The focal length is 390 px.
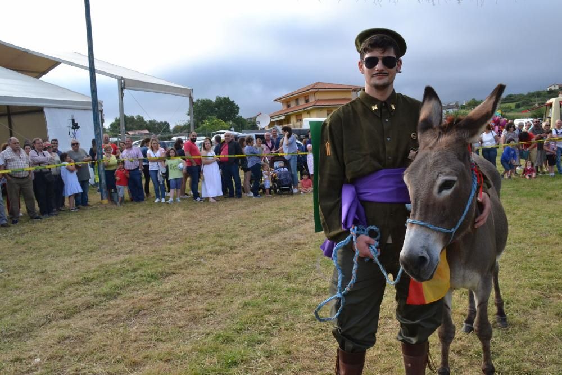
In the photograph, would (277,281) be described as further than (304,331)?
Yes

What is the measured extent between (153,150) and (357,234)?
10.7 m

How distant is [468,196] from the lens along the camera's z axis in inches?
81.6

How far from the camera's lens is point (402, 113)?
2.30 meters

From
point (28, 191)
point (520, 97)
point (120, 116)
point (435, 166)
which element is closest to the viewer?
point (435, 166)

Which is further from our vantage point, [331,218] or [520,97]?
[520,97]

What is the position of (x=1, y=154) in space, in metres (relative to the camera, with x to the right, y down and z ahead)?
(-6.54, -0.78, 9.12)

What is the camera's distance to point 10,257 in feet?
21.7

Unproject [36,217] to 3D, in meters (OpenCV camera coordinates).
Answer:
(-6.09, 0.75, 9.67)

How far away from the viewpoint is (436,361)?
3252mm

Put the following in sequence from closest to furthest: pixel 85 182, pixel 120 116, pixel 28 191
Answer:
pixel 28 191, pixel 85 182, pixel 120 116

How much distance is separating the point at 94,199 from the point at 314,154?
11911mm

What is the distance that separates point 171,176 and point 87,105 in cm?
591

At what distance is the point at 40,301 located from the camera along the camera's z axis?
468cm

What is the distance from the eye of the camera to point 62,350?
11.7 feet

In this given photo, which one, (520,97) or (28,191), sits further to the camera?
(520,97)

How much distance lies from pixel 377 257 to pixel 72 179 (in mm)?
10578

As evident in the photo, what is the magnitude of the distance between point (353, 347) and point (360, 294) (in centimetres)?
31

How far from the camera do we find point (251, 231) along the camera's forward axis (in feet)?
25.2

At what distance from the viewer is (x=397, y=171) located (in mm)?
2170

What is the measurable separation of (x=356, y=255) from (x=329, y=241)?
333mm

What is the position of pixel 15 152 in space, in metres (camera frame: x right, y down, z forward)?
(-6.34, -0.83, 9.28)

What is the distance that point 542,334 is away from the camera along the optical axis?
11.5 ft
